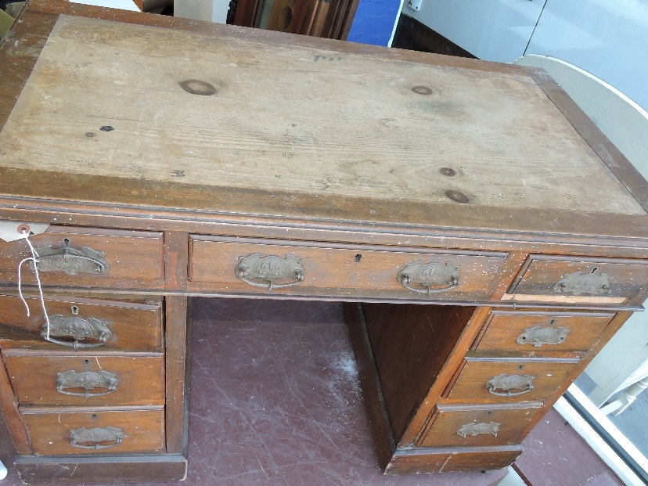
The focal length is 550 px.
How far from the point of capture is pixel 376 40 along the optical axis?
2914 mm

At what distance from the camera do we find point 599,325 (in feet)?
3.91

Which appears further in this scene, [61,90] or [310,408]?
[310,408]

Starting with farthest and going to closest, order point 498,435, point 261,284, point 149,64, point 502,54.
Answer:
point 502,54
point 498,435
point 149,64
point 261,284

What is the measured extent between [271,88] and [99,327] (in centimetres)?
59

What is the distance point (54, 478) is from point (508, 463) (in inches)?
44.7

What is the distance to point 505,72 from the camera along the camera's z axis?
148 cm

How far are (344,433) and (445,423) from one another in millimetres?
316

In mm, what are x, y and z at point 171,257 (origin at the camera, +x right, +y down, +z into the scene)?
(-248, 23, 894)

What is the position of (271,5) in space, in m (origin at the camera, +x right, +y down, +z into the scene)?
(-0.26, -1.15, 2.67)

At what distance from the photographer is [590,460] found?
1.61 metres

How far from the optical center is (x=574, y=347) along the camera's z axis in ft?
4.05

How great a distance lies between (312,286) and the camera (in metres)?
0.98

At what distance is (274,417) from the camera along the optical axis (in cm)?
153

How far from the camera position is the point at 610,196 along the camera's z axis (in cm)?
111

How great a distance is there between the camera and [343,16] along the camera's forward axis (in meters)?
2.33

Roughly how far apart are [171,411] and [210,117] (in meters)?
0.62

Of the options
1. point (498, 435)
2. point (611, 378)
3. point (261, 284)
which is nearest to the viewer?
point (261, 284)

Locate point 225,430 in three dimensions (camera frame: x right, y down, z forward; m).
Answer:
(-0.26, 0.50, 1.47)

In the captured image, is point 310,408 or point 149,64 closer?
point 149,64

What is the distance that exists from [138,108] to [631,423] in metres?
1.69

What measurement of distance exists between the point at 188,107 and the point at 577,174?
800 mm

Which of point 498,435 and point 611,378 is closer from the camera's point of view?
point 498,435
